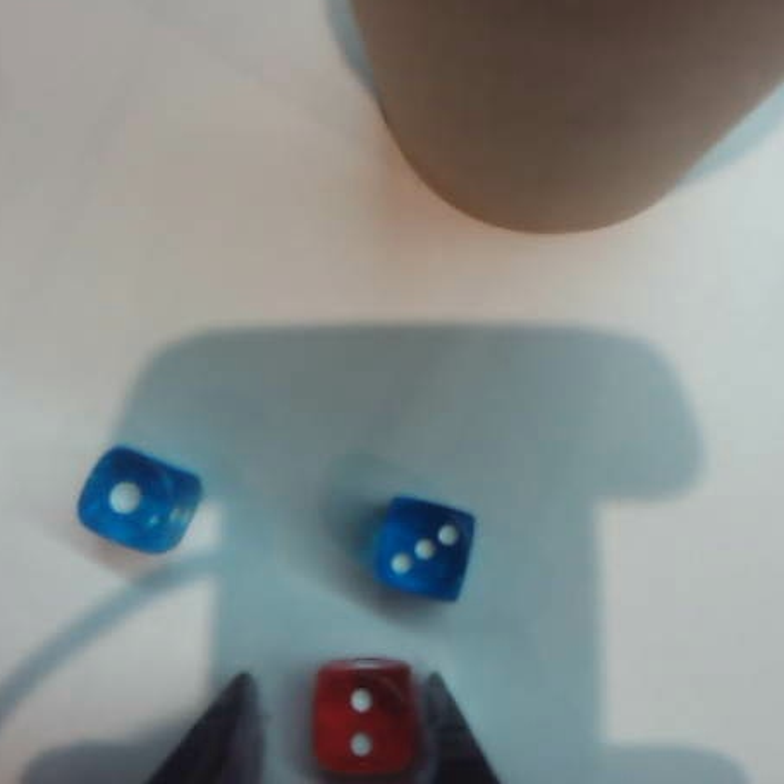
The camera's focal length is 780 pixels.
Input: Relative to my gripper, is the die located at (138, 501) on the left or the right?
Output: left
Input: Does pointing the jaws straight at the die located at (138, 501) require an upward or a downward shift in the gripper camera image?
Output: up
